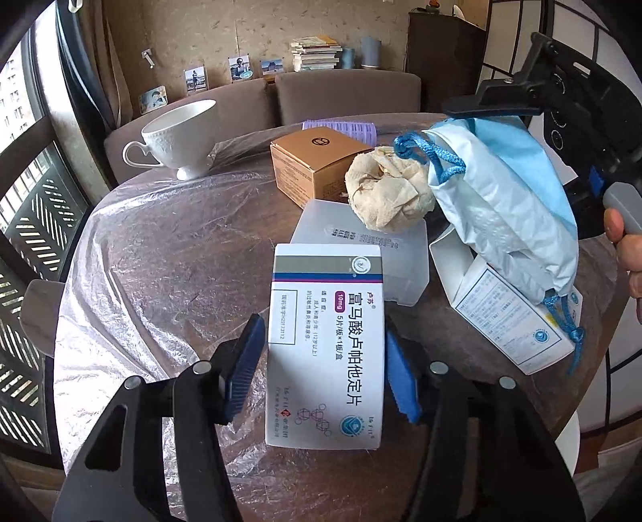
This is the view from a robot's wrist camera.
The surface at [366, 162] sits 133 mm from the camera.
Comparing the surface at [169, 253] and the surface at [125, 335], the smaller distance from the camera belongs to the surface at [125, 335].
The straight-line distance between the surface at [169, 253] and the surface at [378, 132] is 267 mm.
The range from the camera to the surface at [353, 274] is 107 mm.
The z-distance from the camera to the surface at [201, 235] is 171 mm.
